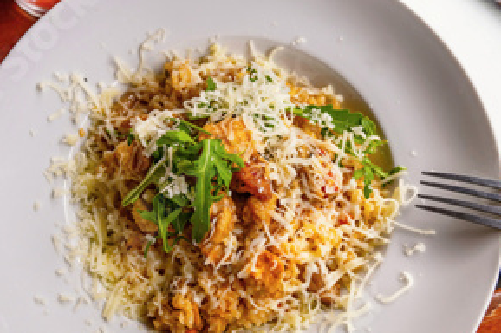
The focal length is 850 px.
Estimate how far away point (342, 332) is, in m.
0.412
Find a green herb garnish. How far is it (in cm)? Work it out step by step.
Location: (195, 176)
Edge pixels: (163, 248), (205, 130)
Size in pixels = sqrt((205 - 163)^2 + (248 - 130)^2) = 125 px
Actual size: about 6.2 cm
Depth = focal length * actual size / size in pixels = 850 * 6.2 / 125 = 42.2 cm
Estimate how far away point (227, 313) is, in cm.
42.0
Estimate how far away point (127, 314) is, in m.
0.419
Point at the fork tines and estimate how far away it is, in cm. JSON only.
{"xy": [487, 195], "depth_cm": 42.2}
